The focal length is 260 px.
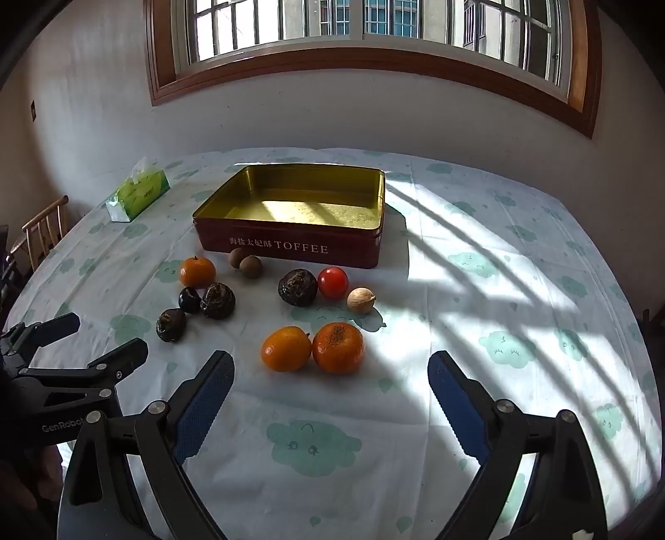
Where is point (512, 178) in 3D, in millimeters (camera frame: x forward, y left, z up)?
(587, -555, 317)

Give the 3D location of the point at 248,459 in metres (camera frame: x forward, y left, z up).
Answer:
(0.148, 0.060, -0.130)

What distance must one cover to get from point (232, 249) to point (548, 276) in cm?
43.9

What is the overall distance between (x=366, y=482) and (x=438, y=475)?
5.4 cm

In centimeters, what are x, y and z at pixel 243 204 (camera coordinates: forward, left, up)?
(39.1, 14.4, 12.8)

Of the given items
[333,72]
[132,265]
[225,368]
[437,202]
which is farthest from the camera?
[333,72]

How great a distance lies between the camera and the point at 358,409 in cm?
17.8

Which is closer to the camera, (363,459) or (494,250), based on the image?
(363,459)

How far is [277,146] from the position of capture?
2.348 ft

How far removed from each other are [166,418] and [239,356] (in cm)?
15.1

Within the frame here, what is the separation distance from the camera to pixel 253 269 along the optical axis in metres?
0.265

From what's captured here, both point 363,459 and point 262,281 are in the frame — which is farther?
point 262,281

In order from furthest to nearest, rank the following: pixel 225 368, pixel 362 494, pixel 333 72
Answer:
pixel 333 72
pixel 362 494
pixel 225 368

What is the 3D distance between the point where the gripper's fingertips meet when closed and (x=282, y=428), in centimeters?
9.0

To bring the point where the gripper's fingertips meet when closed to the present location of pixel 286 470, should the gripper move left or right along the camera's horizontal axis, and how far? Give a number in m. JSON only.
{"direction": "left", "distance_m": 0.032}

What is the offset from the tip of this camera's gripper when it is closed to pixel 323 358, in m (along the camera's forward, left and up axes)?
(0.054, 0.006, -0.019)

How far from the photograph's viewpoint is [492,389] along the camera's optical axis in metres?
0.177

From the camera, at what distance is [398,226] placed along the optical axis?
34.1 cm

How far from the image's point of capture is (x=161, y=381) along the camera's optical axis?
18.4cm

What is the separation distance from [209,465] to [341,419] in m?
0.110

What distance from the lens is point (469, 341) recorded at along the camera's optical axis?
213 mm

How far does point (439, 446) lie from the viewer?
151 mm

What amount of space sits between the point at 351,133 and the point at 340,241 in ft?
1.781

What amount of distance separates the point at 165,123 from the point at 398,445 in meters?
1.151

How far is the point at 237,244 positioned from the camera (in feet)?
0.963

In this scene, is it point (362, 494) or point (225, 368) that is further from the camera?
point (362, 494)

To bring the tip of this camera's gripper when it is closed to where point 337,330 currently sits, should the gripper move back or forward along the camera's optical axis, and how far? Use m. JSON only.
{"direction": "forward", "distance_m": 0.064}
